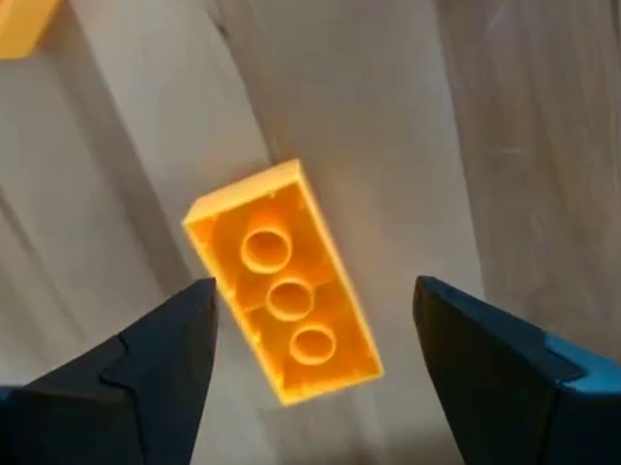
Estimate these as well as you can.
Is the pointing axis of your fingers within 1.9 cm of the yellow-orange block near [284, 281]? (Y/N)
Y

